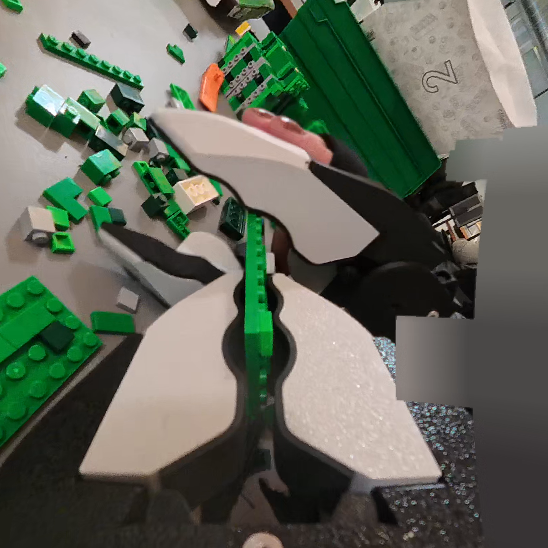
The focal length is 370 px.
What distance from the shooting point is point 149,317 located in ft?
0.51

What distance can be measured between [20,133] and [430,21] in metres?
0.45

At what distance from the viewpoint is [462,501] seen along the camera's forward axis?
0.193 ft

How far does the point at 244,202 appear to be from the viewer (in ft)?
0.44

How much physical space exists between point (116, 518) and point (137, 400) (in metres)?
0.02

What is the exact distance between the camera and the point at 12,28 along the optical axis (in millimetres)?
179

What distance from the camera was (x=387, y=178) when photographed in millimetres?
570

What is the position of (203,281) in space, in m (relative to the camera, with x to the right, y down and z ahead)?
(-0.030, 0.004, 0.149)

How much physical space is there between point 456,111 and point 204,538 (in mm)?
544

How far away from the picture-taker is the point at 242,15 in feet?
1.69

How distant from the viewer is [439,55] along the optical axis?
1.481 feet

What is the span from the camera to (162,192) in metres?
0.20

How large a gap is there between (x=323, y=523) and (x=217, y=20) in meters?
0.54

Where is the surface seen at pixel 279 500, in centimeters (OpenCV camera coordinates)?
(0.2, 10.3, 15.7)

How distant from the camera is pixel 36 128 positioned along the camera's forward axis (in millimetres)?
159

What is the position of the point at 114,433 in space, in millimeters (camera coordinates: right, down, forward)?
(-31, 31, 66)

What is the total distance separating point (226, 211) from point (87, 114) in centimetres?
9.3
